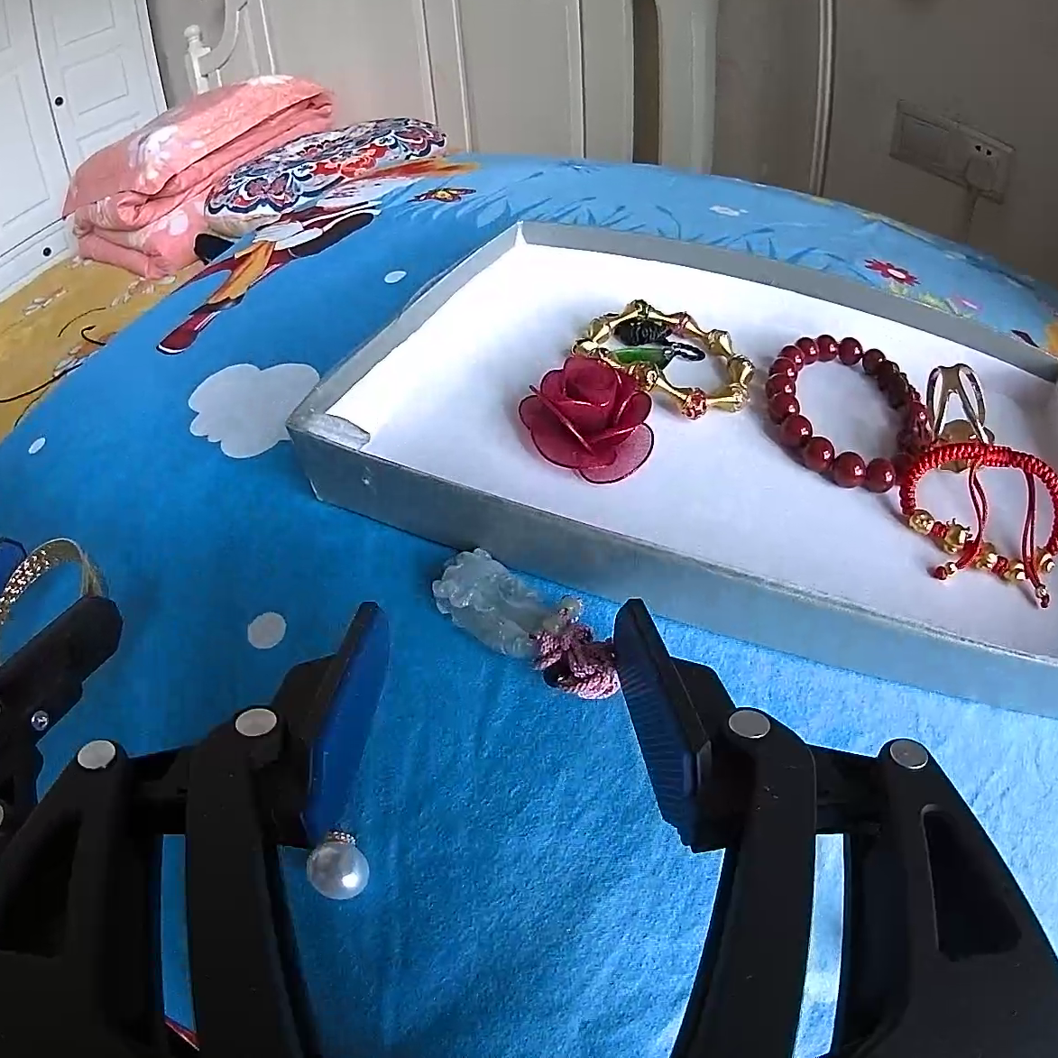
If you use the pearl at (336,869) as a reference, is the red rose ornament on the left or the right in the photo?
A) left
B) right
B
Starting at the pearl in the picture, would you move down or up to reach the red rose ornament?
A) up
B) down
A
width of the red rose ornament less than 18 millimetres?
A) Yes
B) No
B
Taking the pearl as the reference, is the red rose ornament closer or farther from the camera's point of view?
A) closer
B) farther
B
